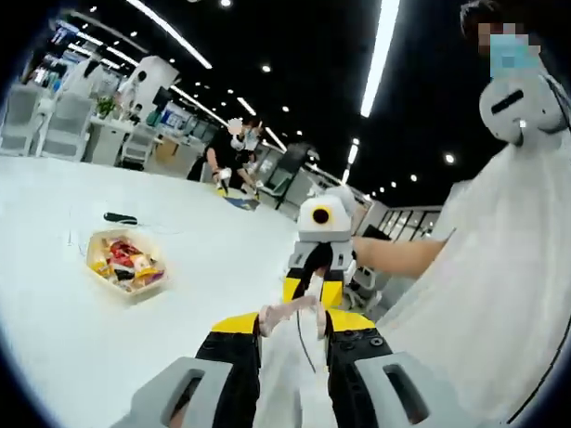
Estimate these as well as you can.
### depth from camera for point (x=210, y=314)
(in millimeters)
~358 millimeters

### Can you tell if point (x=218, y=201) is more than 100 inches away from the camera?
no

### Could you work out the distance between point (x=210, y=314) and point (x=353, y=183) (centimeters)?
~646 centimeters

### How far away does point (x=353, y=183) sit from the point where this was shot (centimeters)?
~622 centimeters

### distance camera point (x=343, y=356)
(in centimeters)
~6 centimeters

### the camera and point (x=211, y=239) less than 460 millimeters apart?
no

